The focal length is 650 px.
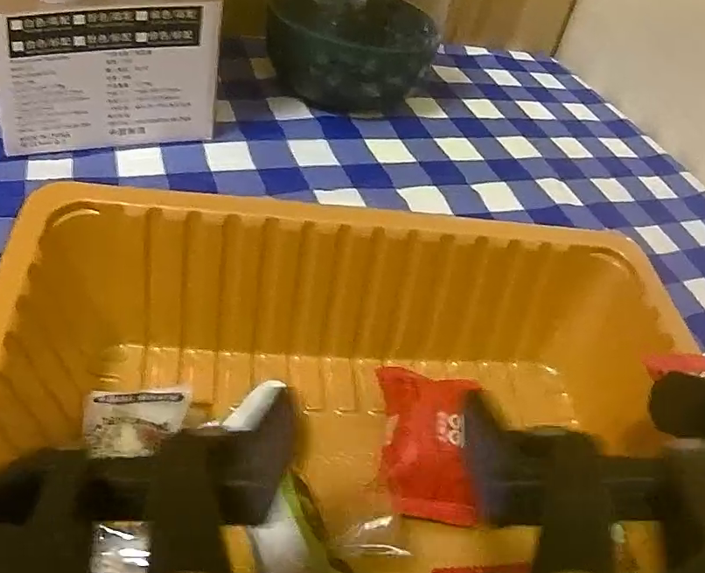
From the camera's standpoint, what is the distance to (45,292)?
8.63 inches

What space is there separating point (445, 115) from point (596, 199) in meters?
0.132

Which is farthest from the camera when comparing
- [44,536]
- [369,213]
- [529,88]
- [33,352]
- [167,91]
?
[529,88]

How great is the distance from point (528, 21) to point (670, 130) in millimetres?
184

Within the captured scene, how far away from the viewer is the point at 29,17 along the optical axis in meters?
0.293

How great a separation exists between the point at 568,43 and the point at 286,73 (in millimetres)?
349

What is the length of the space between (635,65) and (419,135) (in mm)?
263

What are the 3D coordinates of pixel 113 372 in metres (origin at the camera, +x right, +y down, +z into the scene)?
(-0.101, 0.037, 0.261)

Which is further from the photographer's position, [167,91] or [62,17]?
[167,91]

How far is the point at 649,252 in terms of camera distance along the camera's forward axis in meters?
0.410

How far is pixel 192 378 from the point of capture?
26.9 cm

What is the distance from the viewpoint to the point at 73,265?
24.4 centimetres

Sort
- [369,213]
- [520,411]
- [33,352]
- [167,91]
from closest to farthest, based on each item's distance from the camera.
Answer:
[33,352]
[369,213]
[520,411]
[167,91]

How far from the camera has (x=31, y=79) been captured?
0.320 metres

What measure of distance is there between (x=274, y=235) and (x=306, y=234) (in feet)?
0.043

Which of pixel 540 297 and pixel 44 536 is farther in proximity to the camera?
pixel 540 297

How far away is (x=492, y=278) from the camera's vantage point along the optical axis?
0.929ft

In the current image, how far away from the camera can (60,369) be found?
0.225 meters

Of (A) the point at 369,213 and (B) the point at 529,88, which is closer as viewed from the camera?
(A) the point at 369,213

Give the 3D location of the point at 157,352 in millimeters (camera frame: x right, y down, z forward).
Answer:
(-84, 29, 274)

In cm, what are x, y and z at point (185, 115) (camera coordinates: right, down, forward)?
(-10.1, -10.2, 37.4)

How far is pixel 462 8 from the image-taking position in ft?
1.850

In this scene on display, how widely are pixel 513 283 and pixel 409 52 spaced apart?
21.0 centimetres
